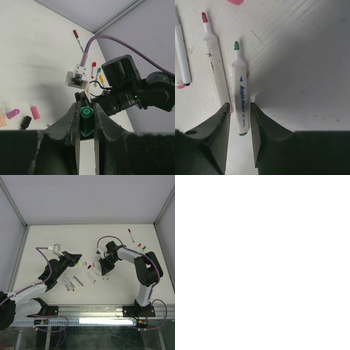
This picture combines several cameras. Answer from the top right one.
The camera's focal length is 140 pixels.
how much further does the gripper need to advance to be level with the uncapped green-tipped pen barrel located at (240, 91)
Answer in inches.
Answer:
0.2 in.
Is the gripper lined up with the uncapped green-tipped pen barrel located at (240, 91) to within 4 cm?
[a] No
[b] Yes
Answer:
b
